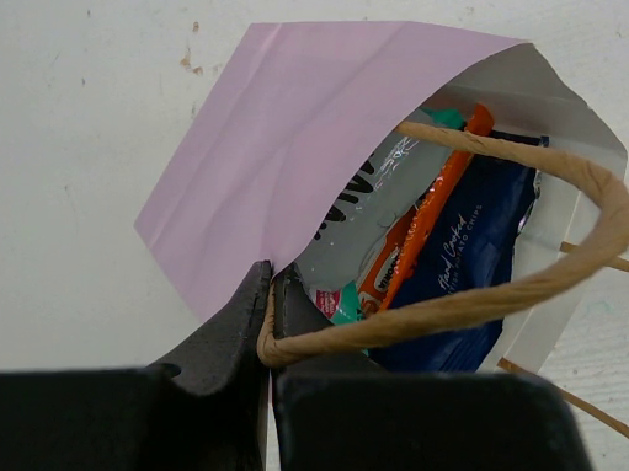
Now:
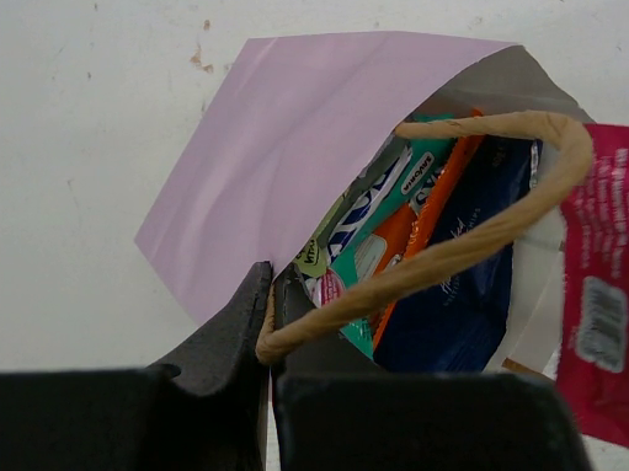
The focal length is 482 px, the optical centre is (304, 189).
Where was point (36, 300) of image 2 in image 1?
[36, 304]
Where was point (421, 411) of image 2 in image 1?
on the gripper
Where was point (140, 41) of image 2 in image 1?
[132, 45]
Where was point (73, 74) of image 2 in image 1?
[68, 81]
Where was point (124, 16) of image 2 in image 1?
[116, 21]
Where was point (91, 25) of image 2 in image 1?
[84, 31]
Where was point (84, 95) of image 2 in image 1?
[78, 101]
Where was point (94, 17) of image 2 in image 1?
[87, 24]
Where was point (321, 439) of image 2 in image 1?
on the gripper
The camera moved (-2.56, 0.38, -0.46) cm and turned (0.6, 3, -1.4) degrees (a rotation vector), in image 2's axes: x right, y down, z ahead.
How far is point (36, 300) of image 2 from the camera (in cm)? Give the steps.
In image 1: (36, 304)
Lens distortion: small
Without the rotation = (36, 304) rotated by (-0.6, -3, 1.4) degrees = (-2, 306)
Parallax in x = -2 − 36 = -38 px
Pixels from centre = -2 − 304 = -306 px
Depth = (focal length × move right − pixels from centre × move ahead) ÷ parallax = (482 × (-2.56) − (-306) × (-0.46)) ÷ (-38) = (-1233.92 − 140.76) ÷ (-38) = -1374.68 ÷ (-38) = 36.2 cm
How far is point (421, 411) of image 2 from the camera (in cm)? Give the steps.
In image 1: it moves with the camera, so can't triangulate
Depth by eye ≈ 3.2 cm
